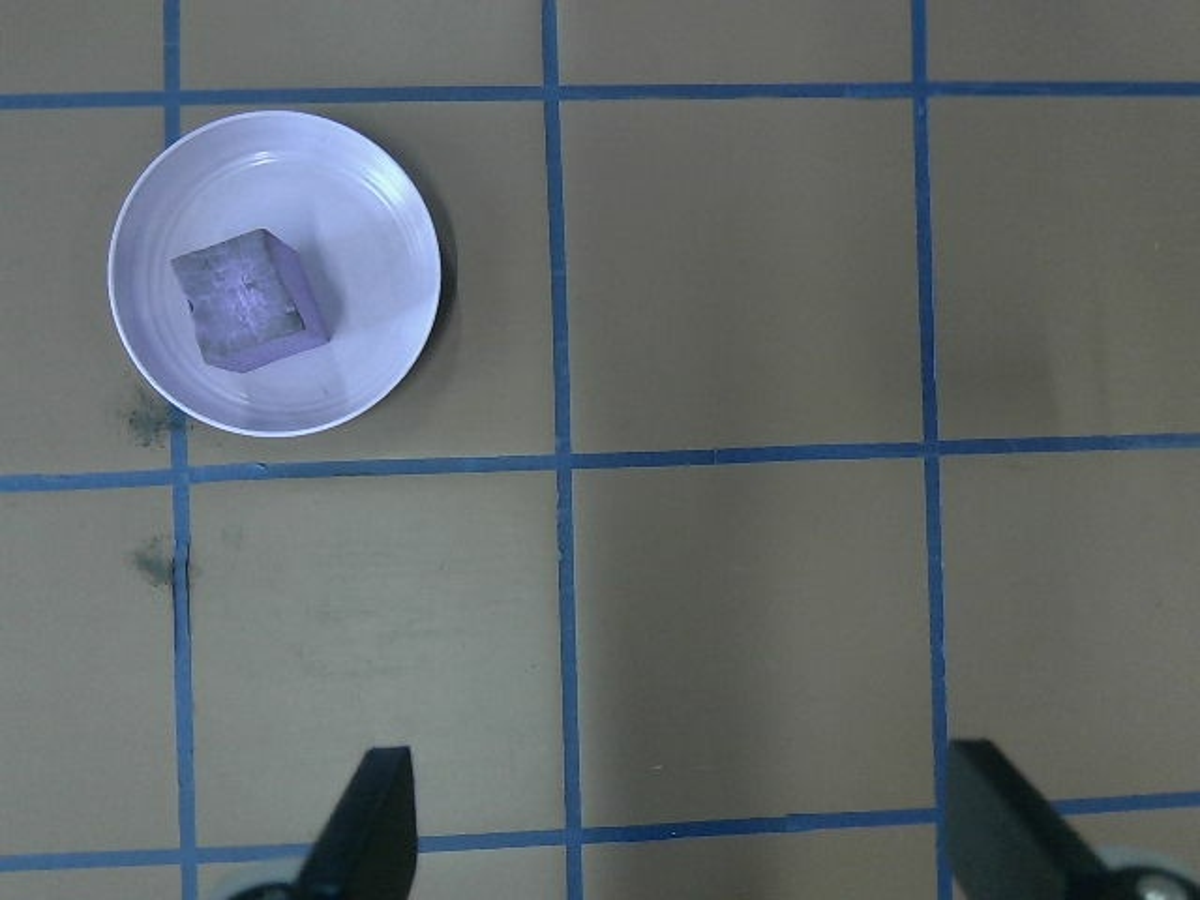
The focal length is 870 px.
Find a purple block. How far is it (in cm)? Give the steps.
Pixel: (252, 304)
Edge pixels: (228, 239), (271, 361)
Span in pixels = √((271 - 228)² + (361 - 239)²) = 129 px
Real span ≈ 7.2 cm
Depth = focal length × real span / span in pixels = 870 × 7.2 / 129 = 48.6 cm
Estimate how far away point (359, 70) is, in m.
0.555
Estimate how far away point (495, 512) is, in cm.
55.3
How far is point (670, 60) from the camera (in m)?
0.565
